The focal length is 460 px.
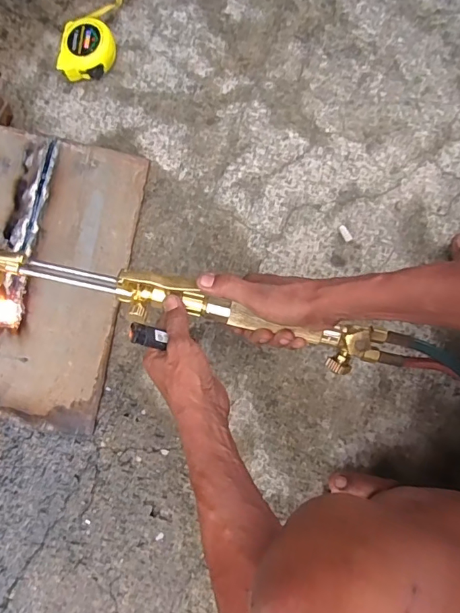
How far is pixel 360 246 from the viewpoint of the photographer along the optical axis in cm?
61.9

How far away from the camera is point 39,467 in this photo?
0.544 m

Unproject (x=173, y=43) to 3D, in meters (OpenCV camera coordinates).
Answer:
(-0.085, -0.374, 0.669)

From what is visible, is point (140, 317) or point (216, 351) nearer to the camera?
point (140, 317)

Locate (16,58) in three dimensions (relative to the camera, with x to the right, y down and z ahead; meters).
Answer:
(-0.313, -0.357, 0.652)

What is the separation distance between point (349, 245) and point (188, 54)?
356mm

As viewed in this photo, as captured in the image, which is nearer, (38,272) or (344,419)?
(38,272)

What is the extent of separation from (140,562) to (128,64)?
0.664 meters

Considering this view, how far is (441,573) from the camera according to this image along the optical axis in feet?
0.631

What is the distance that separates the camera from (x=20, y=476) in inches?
21.26

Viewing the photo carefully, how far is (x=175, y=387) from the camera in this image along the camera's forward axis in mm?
427

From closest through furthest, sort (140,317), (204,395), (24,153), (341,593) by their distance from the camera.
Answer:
(341,593) < (204,395) < (140,317) < (24,153)

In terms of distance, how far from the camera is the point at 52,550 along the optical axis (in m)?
0.523

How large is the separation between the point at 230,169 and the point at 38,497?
49.2 cm

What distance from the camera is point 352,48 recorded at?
2.215 feet

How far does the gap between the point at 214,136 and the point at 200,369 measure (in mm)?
361

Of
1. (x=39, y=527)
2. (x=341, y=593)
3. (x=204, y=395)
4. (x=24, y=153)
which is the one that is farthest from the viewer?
(x=24, y=153)

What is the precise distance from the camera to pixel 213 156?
0.638 meters

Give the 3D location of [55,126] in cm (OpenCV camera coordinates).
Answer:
(-25.0, -25.3, 63.8)

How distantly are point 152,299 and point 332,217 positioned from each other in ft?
0.924

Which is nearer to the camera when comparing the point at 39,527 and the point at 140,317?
the point at 140,317

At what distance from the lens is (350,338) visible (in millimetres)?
469

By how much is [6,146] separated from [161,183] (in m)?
0.207
